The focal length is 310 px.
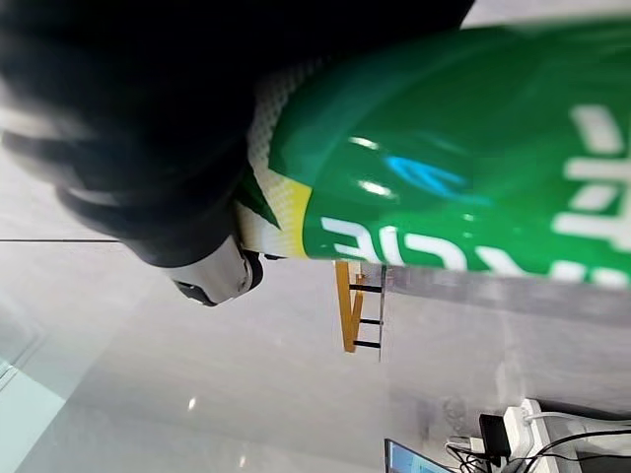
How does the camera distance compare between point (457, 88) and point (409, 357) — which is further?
point (409, 357)

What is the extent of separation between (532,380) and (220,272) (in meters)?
0.700

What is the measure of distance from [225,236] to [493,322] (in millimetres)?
561

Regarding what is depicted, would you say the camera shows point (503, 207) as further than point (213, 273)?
No

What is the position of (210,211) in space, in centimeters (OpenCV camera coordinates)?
(-2.3, -1.0, 8.0)

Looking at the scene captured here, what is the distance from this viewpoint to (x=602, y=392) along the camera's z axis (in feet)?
1.773

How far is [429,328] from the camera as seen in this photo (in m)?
0.563

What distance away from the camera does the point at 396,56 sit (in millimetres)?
73

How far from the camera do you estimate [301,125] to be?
9.3 cm

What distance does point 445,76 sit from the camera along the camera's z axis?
71mm

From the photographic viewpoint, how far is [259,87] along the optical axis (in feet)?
0.252

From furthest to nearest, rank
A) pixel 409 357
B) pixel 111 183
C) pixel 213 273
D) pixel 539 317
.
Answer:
1. pixel 409 357
2. pixel 539 317
3. pixel 213 273
4. pixel 111 183

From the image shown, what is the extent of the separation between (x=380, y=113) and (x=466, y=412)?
0.837m

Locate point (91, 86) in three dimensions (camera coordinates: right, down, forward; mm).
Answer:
(-33, -27, 50)

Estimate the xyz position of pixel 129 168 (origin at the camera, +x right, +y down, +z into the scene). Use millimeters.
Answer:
(-33, -16, 60)

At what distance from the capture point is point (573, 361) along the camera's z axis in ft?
1.692

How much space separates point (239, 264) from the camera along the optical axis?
0.106m

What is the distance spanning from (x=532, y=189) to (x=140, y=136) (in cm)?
8.5

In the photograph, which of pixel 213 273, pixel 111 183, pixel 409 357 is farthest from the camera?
pixel 409 357

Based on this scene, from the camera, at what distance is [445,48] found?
0.064 metres

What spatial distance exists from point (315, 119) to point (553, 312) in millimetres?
545

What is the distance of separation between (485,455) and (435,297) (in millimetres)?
434
